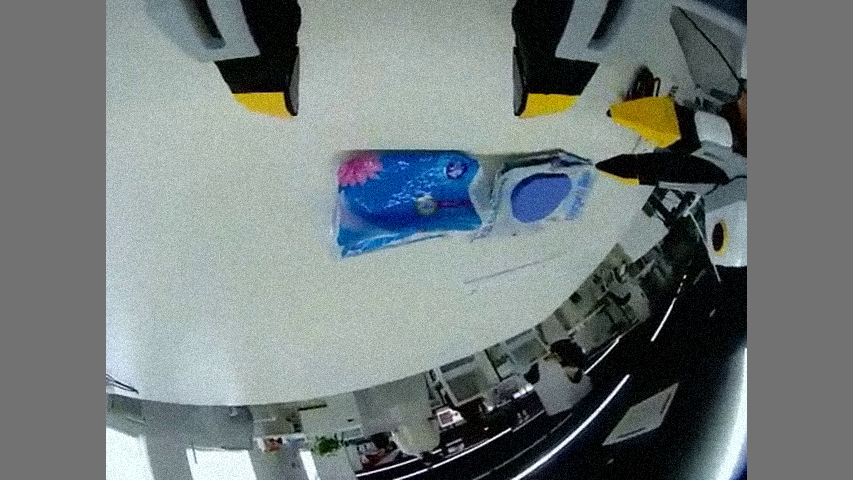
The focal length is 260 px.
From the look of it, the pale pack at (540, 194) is 0.303 metres from the camera.
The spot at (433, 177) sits 0.226 metres from the camera.
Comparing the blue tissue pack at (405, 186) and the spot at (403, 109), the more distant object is the blue tissue pack at (405, 186).
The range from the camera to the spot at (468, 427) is 2.680 metres.
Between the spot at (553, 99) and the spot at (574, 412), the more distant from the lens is the spot at (574, 412).
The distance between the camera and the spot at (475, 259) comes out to 0.387 metres.
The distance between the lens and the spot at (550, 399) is 3.968 metres.
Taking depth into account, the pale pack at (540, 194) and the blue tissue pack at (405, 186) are 0.182 metres apart.
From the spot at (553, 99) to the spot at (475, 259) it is 0.322 metres.
